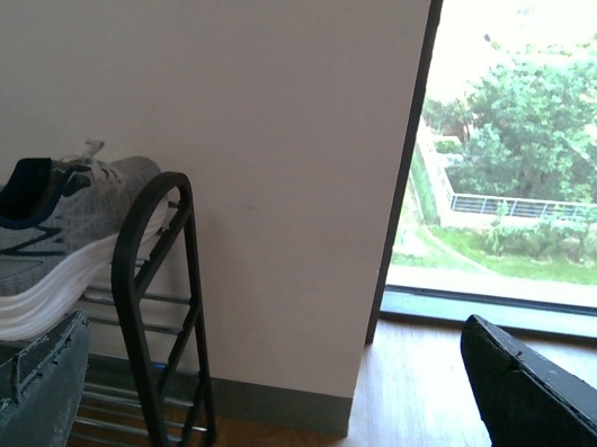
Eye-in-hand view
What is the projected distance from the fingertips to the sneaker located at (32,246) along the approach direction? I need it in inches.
About 8.5 in, forward only.
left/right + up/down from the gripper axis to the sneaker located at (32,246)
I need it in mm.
You'd move 169 mm left and 117 mm down.
